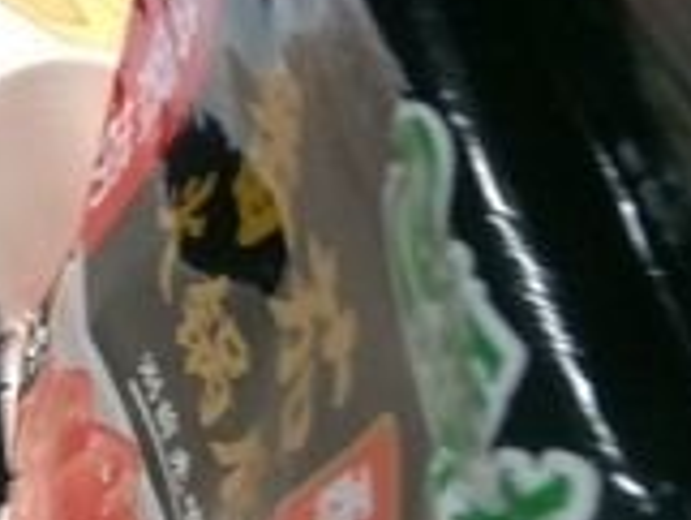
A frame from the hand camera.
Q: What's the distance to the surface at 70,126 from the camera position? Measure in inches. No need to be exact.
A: 9
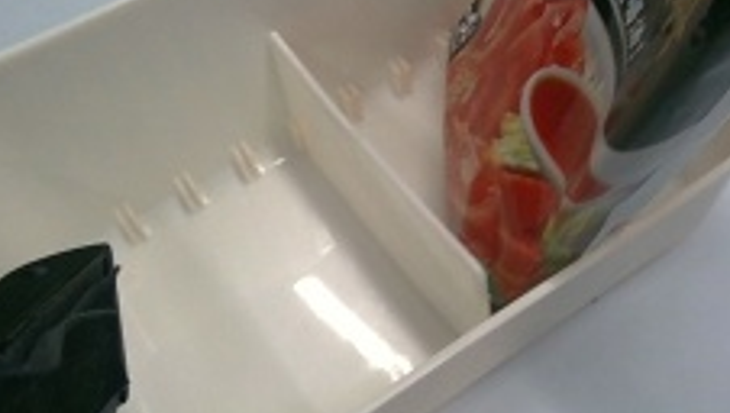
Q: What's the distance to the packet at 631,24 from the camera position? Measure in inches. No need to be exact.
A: 6
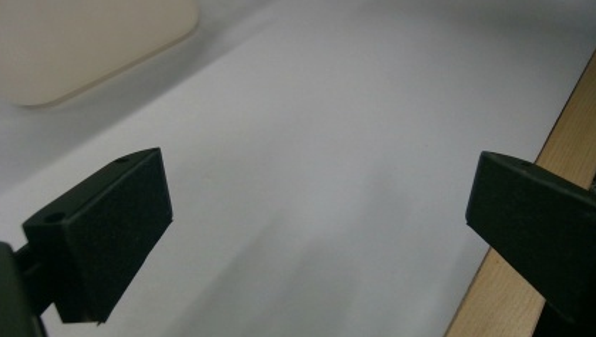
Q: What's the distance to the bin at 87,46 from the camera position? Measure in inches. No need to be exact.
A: 7
